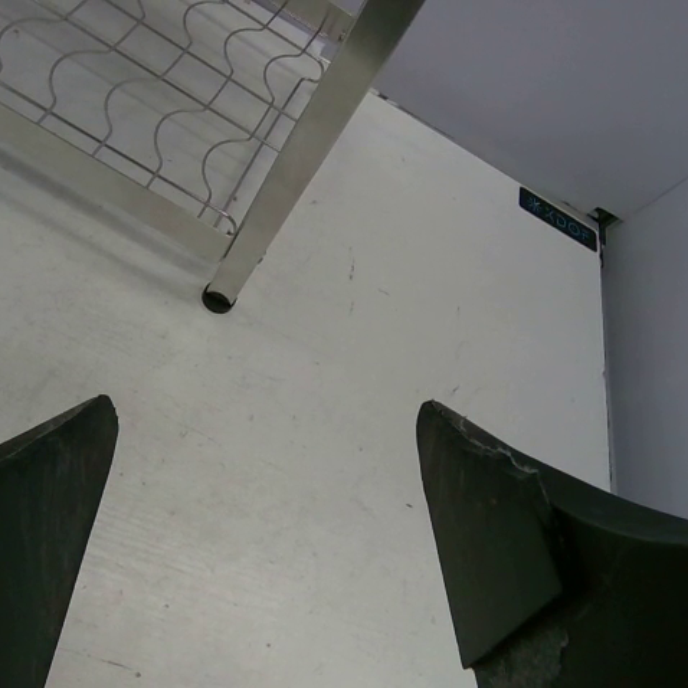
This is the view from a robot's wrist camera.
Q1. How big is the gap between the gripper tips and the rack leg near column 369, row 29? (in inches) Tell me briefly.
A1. 6.8 inches.

